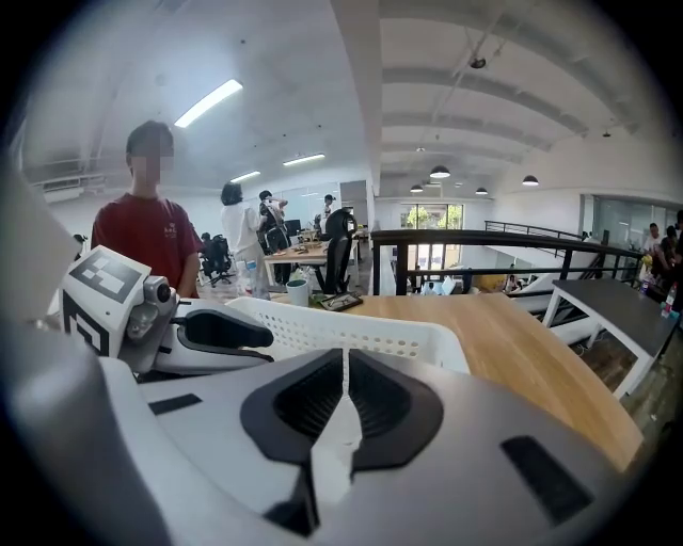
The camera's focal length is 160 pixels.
Okay, pixel (217, 255) versus pixel (364, 218): which one's closer to the camera?
A. pixel (217, 255)
B. pixel (364, 218)
=> A
Report the depth value at pixel (279, 177).
A. 2.85 metres
B. 1.71 metres
C. 1.02 metres
D. 4.77 metres
=> D
Pixel (319, 177) or pixel (379, 138): which one is nearer the camera?
A. pixel (379, 138)
B. pixel (319, 177)
=> A
Distance from camera to pixel (403, 188): does it exceed 2.7 metres?
A. Yes
B. No
=> A
For this image, determine the depth of pixel (442, 213).
A. 2.57 metres
B. 5.53 metres
C. 11.92 metres
=> B
